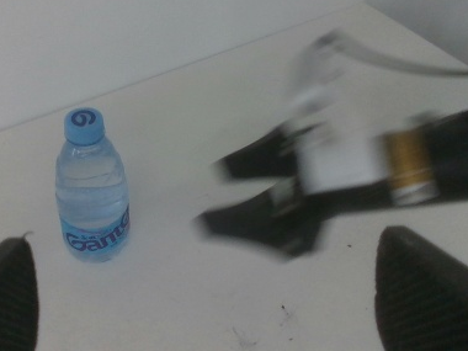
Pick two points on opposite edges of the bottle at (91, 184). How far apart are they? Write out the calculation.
Real span ≈ 6.2 cm
Edge pixels: (55, 187), (125, 183)
Span in the image = √((125 − 55)² + (187 − 183)²) = 70 px
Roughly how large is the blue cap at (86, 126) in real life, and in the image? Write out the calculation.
Real span ≈ 3.1 cm
Edge pixels: (64, 126), (104, 126)
Span in the image = 104 − 64 = 40 px
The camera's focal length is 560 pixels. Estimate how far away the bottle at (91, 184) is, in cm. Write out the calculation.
Distance = focal length × real span ÷ span in the image = 560 × 6.2 ÷ 70 = 49.6 cm
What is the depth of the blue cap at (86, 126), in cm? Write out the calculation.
Distance = focal length × real span ÷ span in the image = 560 × 3.1 ÷ 40 = 43.4 cm
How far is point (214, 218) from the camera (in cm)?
40.7
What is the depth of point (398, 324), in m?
0.107
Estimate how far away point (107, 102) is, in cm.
72.0
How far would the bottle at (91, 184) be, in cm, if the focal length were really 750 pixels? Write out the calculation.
Distance = focal length × real span ÷ span in the image = 750 × 6.2 ÷ 70 = 66.4 cm
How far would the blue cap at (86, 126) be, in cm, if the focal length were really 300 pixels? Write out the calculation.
Distance = focal length × real span ÷ span in the image = 300 × 3.1 ÷ 40 = 23.2 cm
